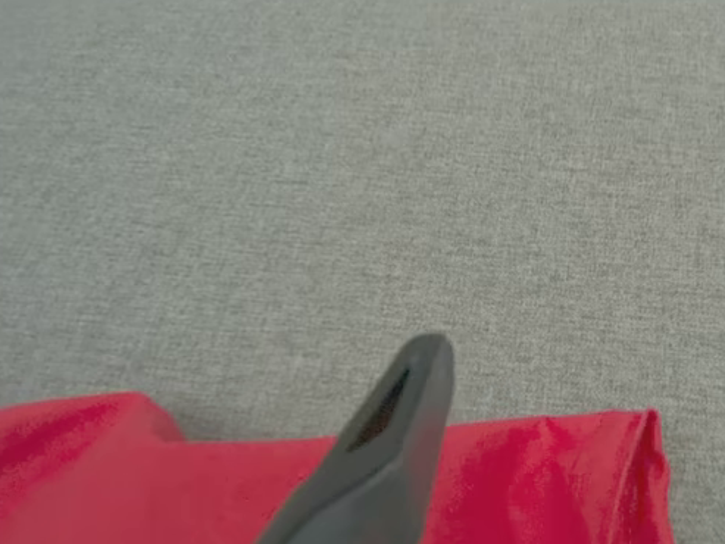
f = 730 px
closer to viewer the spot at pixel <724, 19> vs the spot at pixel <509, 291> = spot at pixel <509, 291>
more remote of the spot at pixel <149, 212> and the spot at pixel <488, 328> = spot at pixel <149, 212>
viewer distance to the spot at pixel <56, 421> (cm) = 20.0
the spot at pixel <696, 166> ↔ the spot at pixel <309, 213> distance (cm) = 12.3
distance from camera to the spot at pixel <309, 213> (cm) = 23.8
